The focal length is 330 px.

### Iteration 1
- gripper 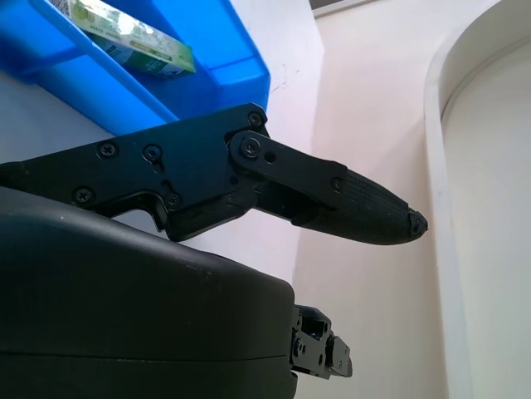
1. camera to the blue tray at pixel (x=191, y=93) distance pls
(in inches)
13.7 inches
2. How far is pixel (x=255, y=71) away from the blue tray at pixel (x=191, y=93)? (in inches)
3.0 inches
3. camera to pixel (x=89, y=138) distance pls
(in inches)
9.8 inches

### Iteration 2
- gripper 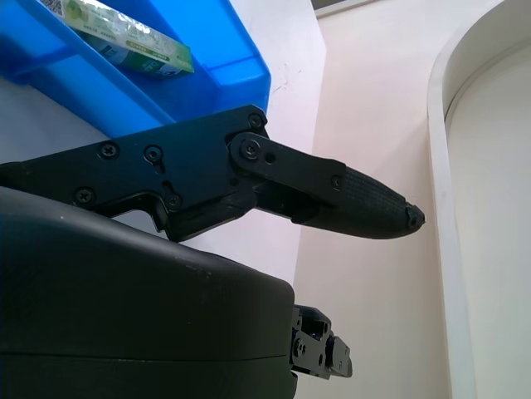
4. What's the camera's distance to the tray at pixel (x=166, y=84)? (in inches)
12.3 inches
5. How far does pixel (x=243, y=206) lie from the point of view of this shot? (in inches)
3.5 inches
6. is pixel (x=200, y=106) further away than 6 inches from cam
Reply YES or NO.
YES
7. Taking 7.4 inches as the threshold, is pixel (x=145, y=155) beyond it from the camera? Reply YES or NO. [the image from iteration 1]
NO
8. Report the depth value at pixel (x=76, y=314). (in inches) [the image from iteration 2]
2.0 inches
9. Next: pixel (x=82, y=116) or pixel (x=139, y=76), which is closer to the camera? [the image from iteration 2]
Pixel (x=82, y=116)
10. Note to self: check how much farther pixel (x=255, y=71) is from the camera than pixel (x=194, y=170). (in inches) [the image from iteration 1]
11.0 inches
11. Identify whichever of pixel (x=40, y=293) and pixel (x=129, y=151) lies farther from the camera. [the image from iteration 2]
Pixel (x=129, y=151)
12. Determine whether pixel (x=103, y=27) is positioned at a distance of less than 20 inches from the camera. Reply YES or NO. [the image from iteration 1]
YES
